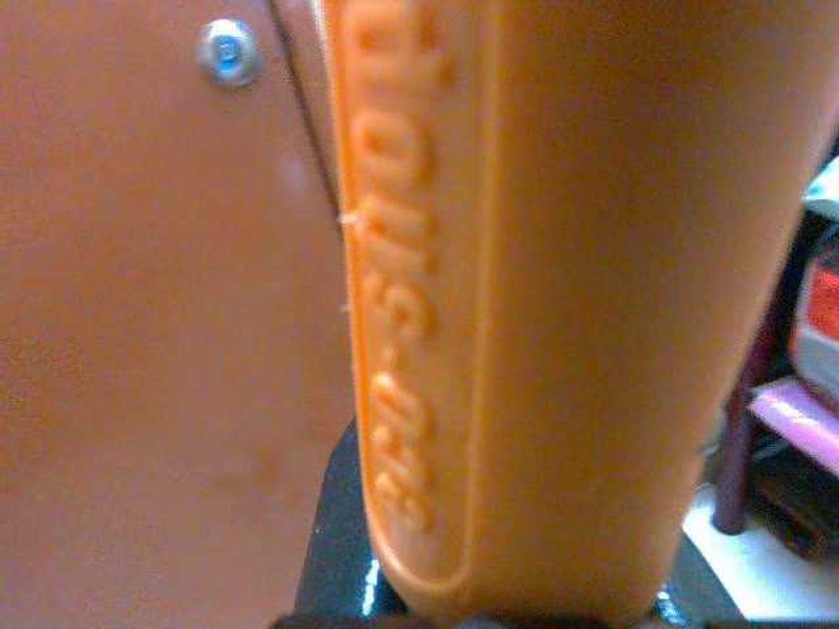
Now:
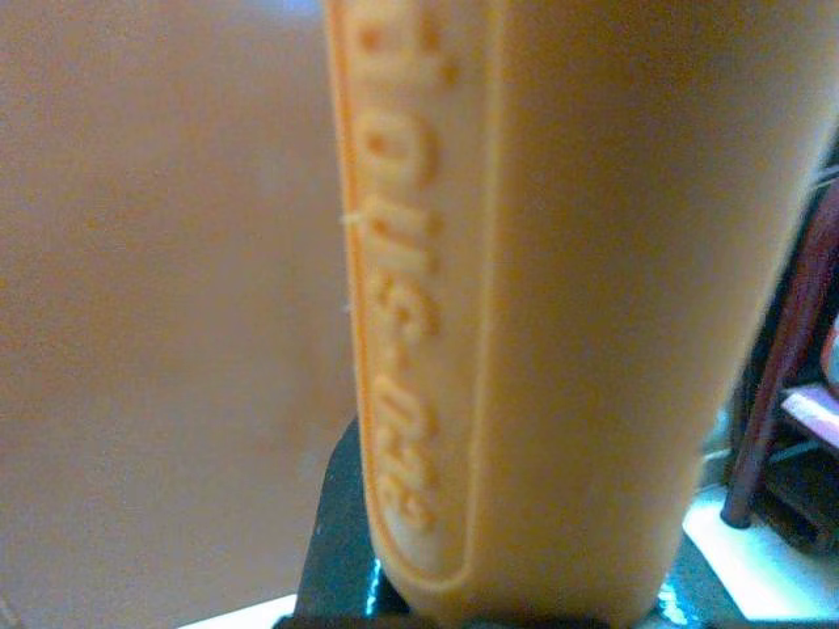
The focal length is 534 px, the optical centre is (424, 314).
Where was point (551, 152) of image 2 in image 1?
moved
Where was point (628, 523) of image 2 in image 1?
moved
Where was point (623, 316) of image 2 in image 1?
moved
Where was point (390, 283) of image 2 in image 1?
moved
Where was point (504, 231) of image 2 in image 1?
moved
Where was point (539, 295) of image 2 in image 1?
moved
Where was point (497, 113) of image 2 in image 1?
moved
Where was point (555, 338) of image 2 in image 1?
moved
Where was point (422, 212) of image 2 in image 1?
moved
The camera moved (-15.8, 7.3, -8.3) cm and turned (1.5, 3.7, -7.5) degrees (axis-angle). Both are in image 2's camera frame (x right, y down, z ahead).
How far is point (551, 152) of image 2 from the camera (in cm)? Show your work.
Same point in image 1: it moved, so can't triangulate
Depth ≈ 4.5 cm
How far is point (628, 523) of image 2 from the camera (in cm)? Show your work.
Same point in image 1: it moved, so can't triangulate
Depth ≈ 6.0 cm
